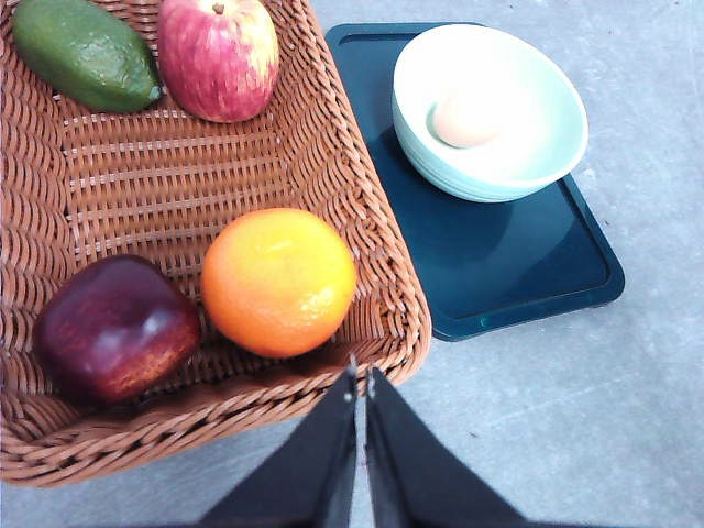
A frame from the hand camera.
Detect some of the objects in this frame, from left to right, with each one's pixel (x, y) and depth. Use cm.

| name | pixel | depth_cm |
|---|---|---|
| brown wicker basket | [79, 186] | 28.8 |
| green avocado | [92, 57] | 27.5 |
| dark red apple | [119, 326] | 20.5 |
| red apple | [219, 59] | 27.8 |
| orange fruit | [276, 283] | 22.7 |
| egg | [470, 114] | 38.8 |
| dark blue tray | [481, 267] | 34.3 |
| white bowl | [545, 135] | 37.1 |

